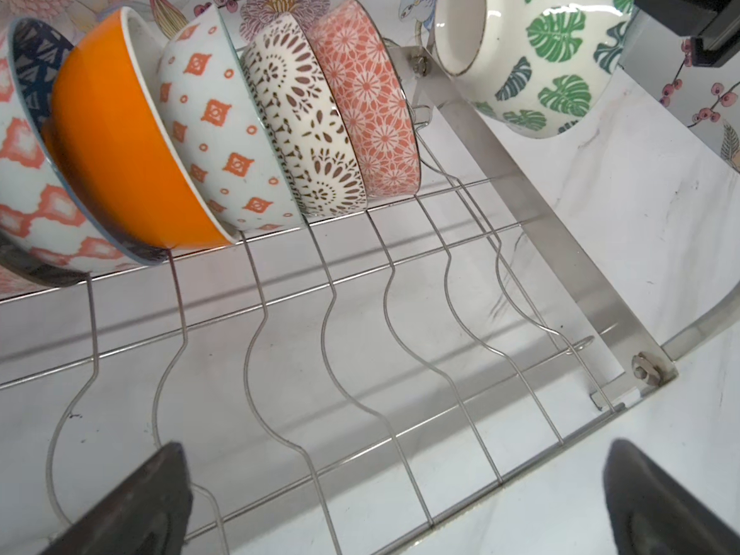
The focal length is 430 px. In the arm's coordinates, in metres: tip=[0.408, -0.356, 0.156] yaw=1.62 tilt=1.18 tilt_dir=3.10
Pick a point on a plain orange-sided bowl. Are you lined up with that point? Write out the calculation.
Plain orange-sided bowl: pixel (113, 140)
Spot straight below the gripper: (338, 543)
Error right in the picture ≈ -0.109 m
Error up in the picture ≈ 0.108 m
Picture right, in the arm's axes = (cos(yaw), sin(yaw)) = (cos(1.62), sin(1.62)) = (-0.049, 0.999)
Picture up, in the arm's axes = (-sin(yaw), cos(yaw)) = (-0.999, -0.049)
Move = error right × picture right + error up × picture up = -0.109 × (-0.049, 0.999) + 0.108 × (-0.999, -0.049) = (-0.103, -0.114) m
Goal = tip + move = (0.408, -0.356) + (-0.103, -0.114) = (0.305, -0.470) m
Length of the move = √((-0.103)² + (-0.114)²) = 0.154 m
Lined up (within 0.02 m)? 0.154 ≥ 0.02, so no
